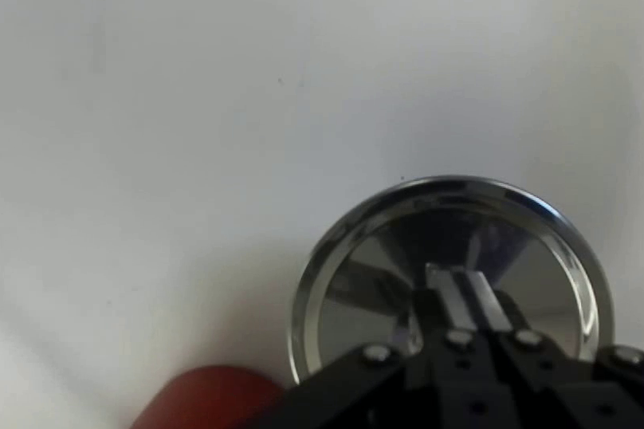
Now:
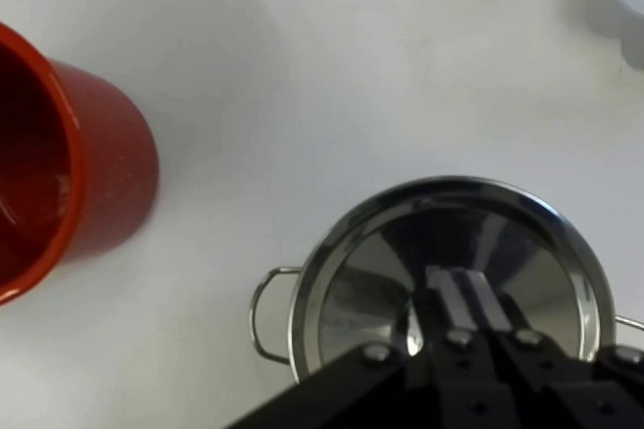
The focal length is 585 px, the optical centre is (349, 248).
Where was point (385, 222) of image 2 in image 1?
moved
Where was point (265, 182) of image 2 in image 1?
hidden
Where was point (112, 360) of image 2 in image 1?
out of view
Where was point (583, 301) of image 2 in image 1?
moved
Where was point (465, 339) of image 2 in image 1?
on the gripper
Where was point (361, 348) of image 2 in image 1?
on the gripper
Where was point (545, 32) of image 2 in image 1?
out of view
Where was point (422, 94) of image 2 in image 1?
hidden
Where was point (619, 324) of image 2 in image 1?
out of view
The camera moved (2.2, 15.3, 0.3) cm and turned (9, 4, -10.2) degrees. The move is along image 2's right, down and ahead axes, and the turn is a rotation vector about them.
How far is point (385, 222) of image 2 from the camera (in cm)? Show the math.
In image 1: it moved, so can't triangulate
Depth ≈ 18.2 cm
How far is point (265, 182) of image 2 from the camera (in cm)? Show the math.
In image 1: hidden, so can't triangulate
Depth ≈ 25.2 cm
